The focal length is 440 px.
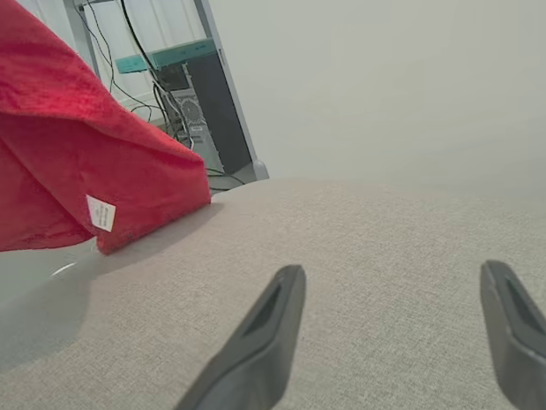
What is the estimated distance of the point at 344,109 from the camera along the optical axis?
84.1 cm

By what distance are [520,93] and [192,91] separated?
1359 mm

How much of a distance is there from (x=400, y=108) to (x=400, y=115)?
12mm

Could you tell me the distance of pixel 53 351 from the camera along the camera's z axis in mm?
350

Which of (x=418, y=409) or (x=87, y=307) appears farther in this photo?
(x=87, y=307)

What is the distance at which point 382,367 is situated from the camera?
0.716 ft

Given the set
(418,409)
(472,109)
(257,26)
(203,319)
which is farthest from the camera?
(257,26)

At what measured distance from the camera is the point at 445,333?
224 mm

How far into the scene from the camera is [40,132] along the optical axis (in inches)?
16.20

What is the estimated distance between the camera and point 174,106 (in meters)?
1.798

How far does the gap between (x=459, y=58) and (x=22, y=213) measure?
0.565m

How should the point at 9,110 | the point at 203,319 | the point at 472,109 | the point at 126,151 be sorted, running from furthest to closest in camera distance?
the point at 472,109 → the point at 126,151 → the point at 9,110 → the point at 203,319

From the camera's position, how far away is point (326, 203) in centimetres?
46.4

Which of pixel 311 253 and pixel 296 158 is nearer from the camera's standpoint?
pixel 311 253

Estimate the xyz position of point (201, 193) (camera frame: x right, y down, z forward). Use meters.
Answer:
(-0.077, -0.012, 0.534)

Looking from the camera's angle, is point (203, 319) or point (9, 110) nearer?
point (203, 319)

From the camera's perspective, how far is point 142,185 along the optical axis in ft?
1.564

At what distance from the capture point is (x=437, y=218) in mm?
363

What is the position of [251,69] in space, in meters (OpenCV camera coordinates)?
(-0.039, -0.287, 0.993)

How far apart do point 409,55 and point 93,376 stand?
611mm

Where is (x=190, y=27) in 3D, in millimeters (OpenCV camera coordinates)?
(-358, -810, 2224)

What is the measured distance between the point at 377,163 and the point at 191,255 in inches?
20.10

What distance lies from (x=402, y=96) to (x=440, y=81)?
0.080 m
